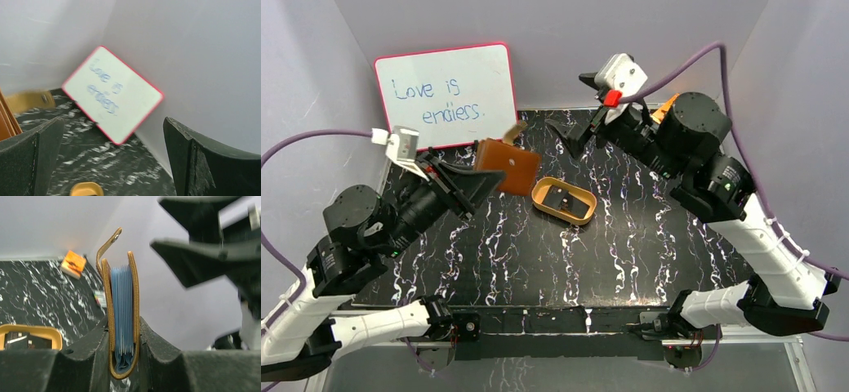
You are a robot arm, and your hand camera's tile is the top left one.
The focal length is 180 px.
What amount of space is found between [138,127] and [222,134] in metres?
0.382

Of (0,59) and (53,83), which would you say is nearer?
(0,59)

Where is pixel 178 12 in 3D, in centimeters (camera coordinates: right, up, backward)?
(17.7, 31.2, -65.9)

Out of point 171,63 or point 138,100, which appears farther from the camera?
point 138,100

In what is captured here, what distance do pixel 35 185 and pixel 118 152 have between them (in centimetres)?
70.6

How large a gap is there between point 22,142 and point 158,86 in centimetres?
71.6

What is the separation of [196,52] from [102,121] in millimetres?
476

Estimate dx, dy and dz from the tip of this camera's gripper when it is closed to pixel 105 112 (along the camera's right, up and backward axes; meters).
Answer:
(-0.098, -0.049, -0.652)

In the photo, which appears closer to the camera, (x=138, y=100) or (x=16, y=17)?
(x=16, y=17)

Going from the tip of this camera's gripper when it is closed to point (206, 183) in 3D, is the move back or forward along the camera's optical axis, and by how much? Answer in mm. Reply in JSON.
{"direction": "back", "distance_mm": 74}

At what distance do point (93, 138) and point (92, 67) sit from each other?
1.125ft

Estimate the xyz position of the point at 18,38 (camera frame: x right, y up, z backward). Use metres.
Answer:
(-0.420, 0.223, -0.639)

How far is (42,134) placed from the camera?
104mm

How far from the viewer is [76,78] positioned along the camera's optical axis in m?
0.868

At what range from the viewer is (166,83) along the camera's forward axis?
0.748 m

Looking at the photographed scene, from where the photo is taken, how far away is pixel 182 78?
2.293ft

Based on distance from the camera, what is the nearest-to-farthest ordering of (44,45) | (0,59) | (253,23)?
(253,23)
(0,59)
(44,45)

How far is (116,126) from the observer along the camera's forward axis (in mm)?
777

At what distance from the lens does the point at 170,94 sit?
74.6cm

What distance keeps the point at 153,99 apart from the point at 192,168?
2.255 ft

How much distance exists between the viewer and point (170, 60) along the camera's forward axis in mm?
715

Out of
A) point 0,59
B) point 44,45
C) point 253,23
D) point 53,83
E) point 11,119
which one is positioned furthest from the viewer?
point 53,83

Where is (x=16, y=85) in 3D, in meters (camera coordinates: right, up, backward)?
(-0.519, 0.058, -0.777)

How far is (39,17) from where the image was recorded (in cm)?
64.0

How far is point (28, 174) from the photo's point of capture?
0.276ft

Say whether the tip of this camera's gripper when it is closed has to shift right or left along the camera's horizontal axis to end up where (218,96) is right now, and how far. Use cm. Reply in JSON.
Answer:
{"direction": "right", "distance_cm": 32.3}

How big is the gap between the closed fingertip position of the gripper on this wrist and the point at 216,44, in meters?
0.581
